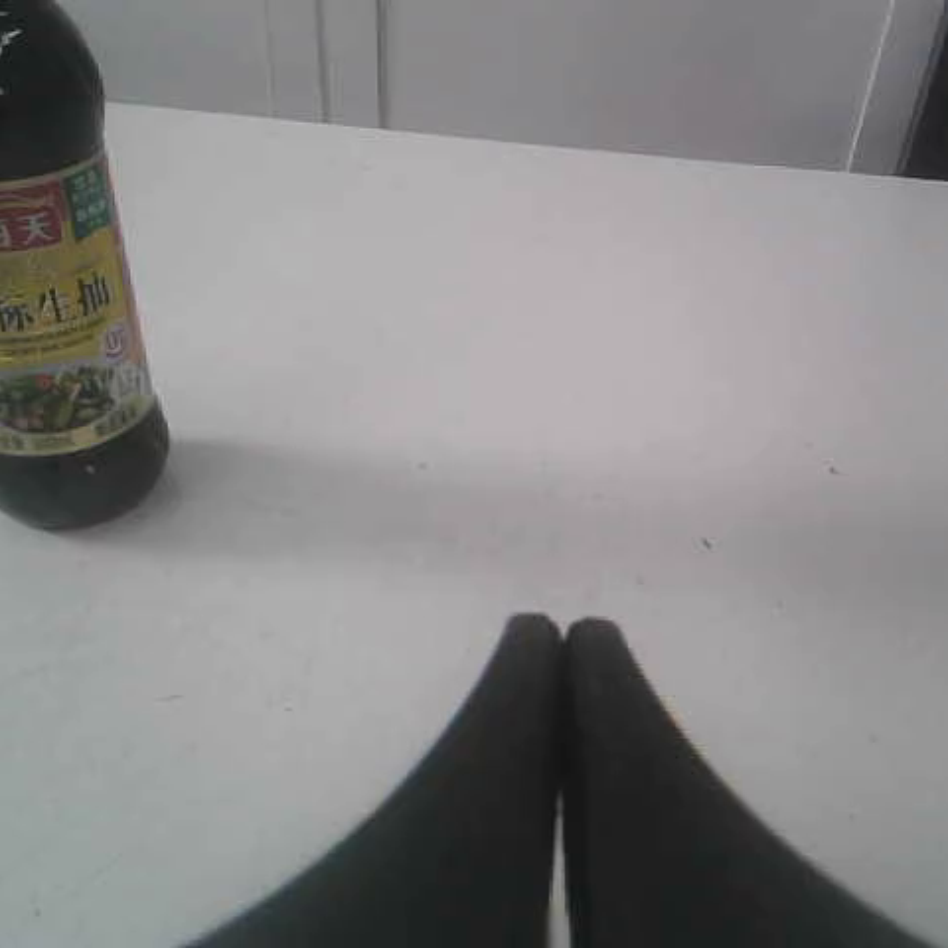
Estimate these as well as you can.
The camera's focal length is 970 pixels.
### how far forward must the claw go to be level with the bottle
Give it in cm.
19 centimetres.

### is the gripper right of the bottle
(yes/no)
Yes.

